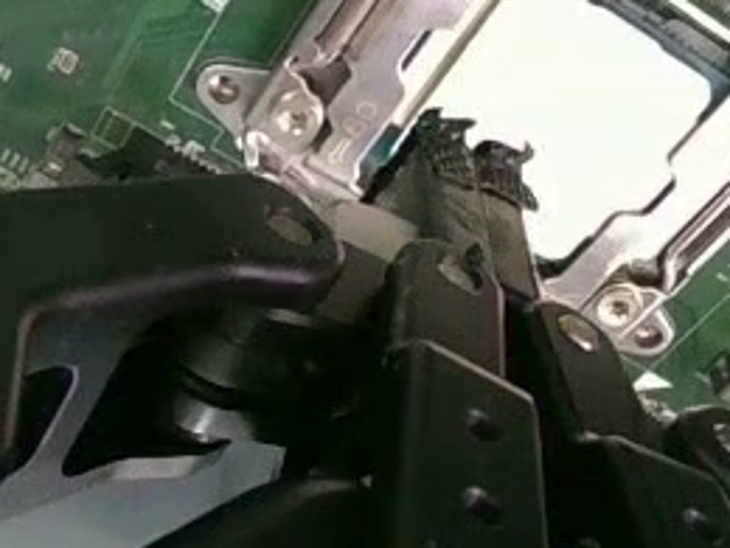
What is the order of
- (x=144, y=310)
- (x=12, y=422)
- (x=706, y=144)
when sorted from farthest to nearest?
(x=706, y=144) > (x=144, y=310) > (x=12, y=422)

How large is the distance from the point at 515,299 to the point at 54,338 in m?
0.06

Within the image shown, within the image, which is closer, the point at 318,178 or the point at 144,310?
the point at 144,310

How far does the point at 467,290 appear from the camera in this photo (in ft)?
0.39

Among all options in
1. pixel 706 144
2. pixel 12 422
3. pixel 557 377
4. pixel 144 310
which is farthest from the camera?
pixel 706 144

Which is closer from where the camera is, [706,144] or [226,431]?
[226,431]

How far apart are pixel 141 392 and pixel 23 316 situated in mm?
25

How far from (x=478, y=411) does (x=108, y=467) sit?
0.04 m

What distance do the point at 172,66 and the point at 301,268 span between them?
0.10 meters

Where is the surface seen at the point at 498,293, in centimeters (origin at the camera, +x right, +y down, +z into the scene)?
(1.5, 0.2, 12.3)

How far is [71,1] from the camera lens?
7.27 inches

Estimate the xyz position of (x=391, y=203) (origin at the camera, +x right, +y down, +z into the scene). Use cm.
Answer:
(0.4, -1.0, 15.2)

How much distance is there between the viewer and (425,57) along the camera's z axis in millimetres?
178

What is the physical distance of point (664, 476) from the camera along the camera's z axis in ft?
0.32

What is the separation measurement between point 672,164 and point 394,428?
0.371ft

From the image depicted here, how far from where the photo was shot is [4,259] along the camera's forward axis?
8.6 centimetres

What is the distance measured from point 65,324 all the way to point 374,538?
0.03 m

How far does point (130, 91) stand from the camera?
0.19 metres

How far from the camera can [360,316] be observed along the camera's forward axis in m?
0.11

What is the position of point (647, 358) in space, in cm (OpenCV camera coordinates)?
(5.6, 1.7, 22.0)

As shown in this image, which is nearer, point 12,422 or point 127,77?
point 12,422

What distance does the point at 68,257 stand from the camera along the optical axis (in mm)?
90

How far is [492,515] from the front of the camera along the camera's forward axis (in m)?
0.08
